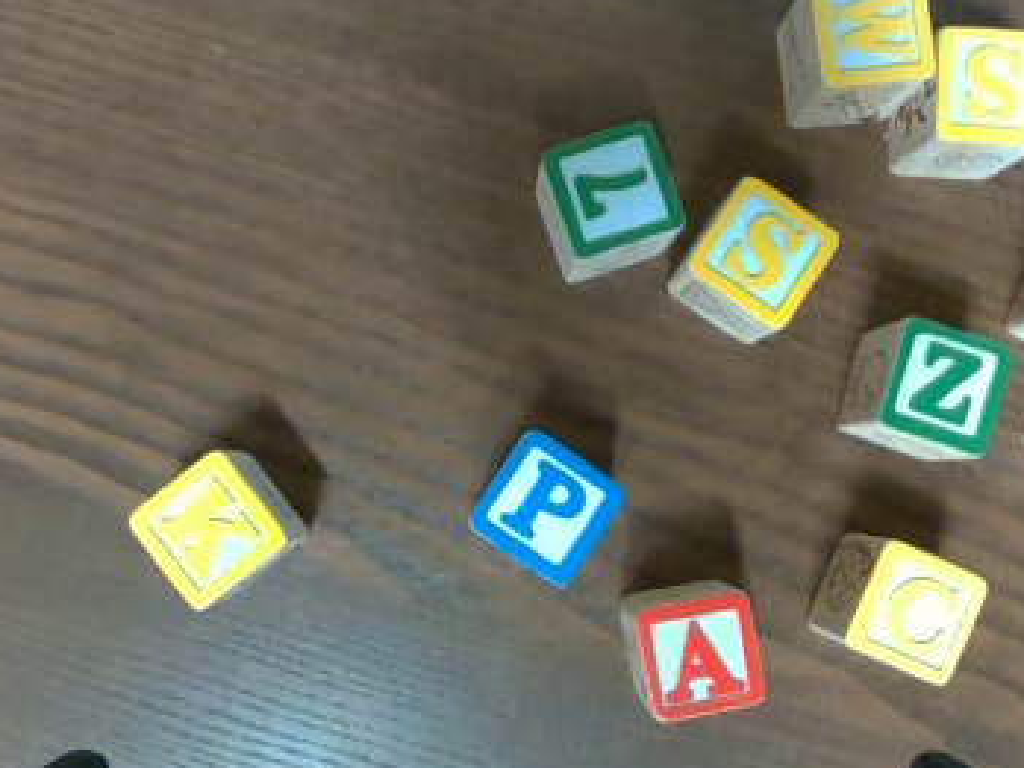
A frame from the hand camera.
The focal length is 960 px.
If we moved the yellow-bordered cube at x=748, y=269 instead of the camera, which way sideways would it need to go to be horizontally centred in the photo?
Answer: left
Is the yellow-bordered cube at x=748, y=269 narrow enough to fit between the fingers when they open to 2 cm?
Answer: no
